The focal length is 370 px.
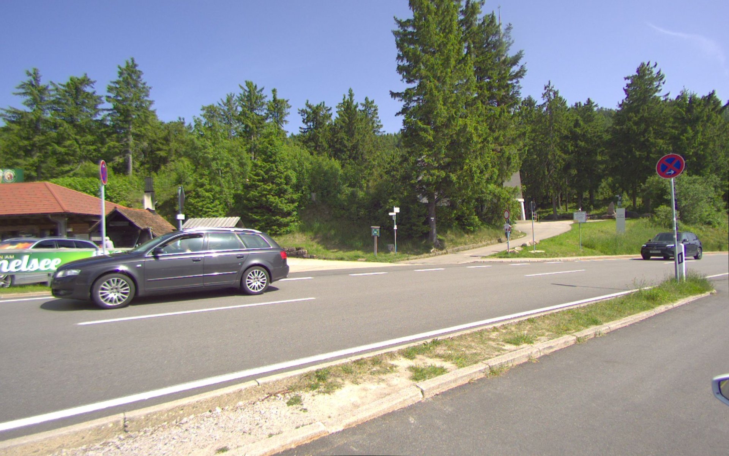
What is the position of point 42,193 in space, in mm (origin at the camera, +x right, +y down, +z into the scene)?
(-22124, -2408, 25494)

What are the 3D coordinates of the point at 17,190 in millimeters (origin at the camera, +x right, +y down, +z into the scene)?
(-24511, -2682, 26173)

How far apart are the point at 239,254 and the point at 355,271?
5321mm

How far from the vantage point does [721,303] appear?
25.0 feet

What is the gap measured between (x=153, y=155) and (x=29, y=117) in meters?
15.7

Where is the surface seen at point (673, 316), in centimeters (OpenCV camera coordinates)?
(535, 144, 654)

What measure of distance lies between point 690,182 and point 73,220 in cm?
5844

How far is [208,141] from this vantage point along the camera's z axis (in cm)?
3131

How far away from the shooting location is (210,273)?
773 centimetres

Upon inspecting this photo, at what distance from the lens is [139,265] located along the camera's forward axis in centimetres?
704

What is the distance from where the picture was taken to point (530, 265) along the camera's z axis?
1547 centimetres

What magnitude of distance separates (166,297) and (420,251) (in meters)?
19.5

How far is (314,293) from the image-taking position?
8.37 metres

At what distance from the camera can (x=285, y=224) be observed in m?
29.6

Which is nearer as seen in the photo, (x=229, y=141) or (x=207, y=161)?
(x=207, y=161)

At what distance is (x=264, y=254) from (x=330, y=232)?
67.3 ft

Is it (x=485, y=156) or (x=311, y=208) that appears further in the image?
(x=311, y=208)

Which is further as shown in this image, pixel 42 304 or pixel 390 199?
pixel 390 199

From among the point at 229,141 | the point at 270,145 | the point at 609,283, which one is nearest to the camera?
the point at 609,283

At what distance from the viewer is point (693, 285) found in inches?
351

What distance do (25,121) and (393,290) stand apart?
2628 inches

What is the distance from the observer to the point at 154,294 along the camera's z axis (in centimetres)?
722

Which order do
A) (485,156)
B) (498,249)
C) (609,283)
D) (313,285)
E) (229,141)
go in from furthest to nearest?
(229,141) → (485,156) → (498,249) → (609,283) → (313,285)
